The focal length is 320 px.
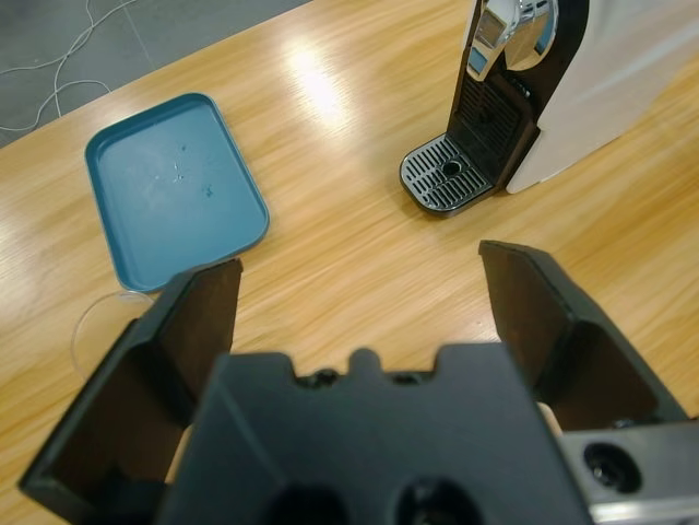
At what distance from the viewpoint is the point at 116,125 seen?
0.397 m

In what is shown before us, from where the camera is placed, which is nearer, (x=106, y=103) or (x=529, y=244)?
(x=529, y=244)

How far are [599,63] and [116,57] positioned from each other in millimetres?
2116

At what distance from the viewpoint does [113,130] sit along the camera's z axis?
1.312 feet

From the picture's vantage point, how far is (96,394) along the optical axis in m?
0.060

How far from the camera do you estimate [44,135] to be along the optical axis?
412 millimetres

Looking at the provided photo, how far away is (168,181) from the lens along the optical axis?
380 millimetres

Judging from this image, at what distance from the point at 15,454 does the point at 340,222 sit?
0.388 m

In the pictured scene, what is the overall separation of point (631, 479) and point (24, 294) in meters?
0.501

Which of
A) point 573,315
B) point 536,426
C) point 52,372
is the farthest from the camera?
point 52,372

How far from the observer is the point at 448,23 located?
17.37 inches

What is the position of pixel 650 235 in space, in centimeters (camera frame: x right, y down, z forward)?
(30.4, -5.0, 33.2)

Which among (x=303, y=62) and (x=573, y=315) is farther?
(x=303, y=62)

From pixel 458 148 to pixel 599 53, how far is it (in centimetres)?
15.3

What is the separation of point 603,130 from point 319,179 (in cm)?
29.7

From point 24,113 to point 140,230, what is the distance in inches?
74.34

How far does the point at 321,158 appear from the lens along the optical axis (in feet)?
1.251

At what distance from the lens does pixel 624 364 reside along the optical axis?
6.5 centimetres

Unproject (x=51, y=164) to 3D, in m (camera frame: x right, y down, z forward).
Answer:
(-0.382, -0.149, 0.397)

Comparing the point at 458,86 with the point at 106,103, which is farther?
the point at 106,103

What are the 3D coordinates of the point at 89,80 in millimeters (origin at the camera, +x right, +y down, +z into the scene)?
(-1277, -967, 1505)

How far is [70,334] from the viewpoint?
32.9 cm

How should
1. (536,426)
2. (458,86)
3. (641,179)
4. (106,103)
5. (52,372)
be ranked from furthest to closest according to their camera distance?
(106,103)
(641,179)
(52,372)
(458,86)
(536,426)
